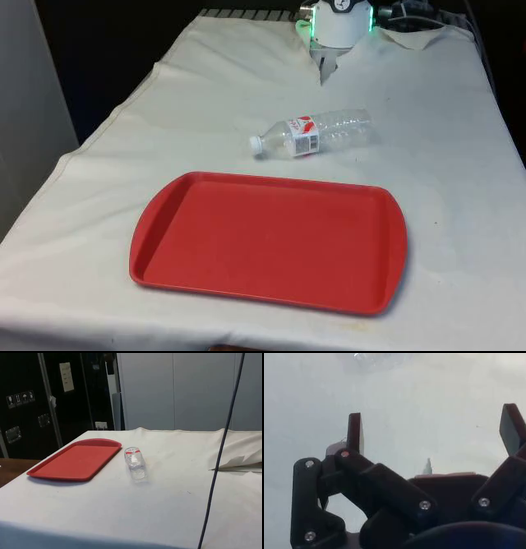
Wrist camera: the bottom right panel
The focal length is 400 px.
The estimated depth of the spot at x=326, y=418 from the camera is 64.1 cm.
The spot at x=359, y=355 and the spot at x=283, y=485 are 29.8 cm apart.
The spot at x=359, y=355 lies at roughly 57.5 cm from the camera.
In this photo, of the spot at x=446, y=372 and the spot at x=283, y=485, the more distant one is the spot at x=283, y=485.
